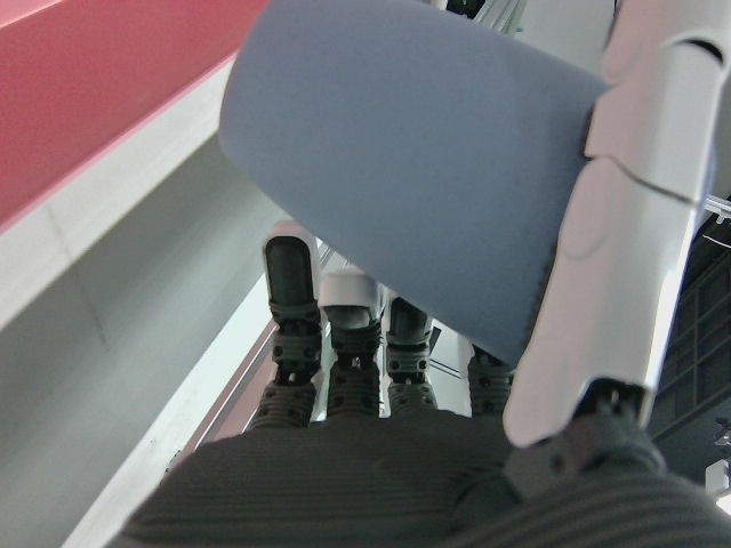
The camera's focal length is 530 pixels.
which one closer to camera, pixel 348,301 or pixel 43,93?

pixel 348,301

Seen from the camera, which is farther off, pixel 71,55 or pixel 363,90?

pixel 71,55

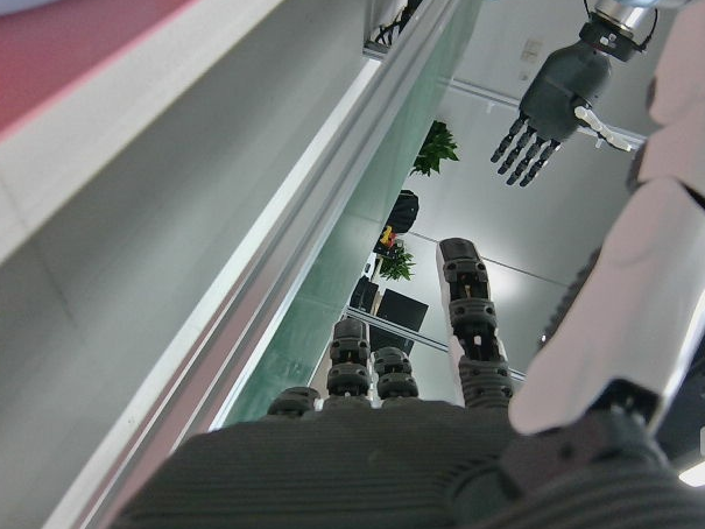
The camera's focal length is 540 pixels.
which one closer to camera, pixel 692,57 or pixel 605,493?

pixel 605,493

Seen from the camera, which is farther off, pixel 563,528 or pixel 502,439?

pixel 502,439

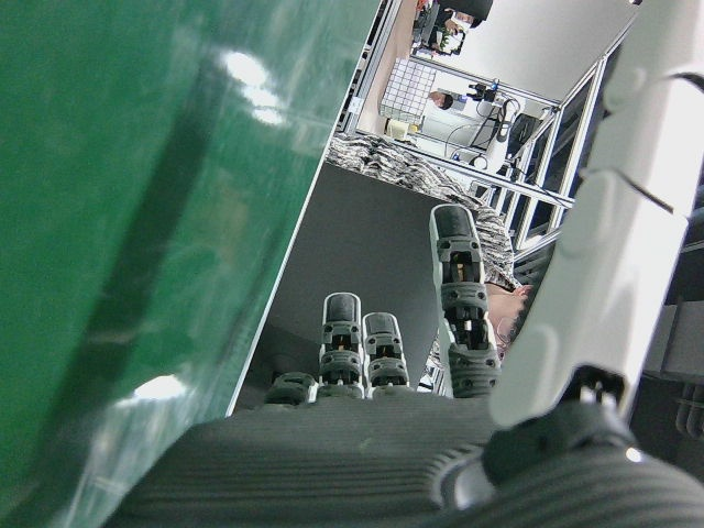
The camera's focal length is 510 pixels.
which one closer to camera, pixel 88,491 or pixel 40,319?

pixel 40,319

Seen from the camera, which is farther off, pixel 349,344 or pixel 319,466?

pixel 349,344

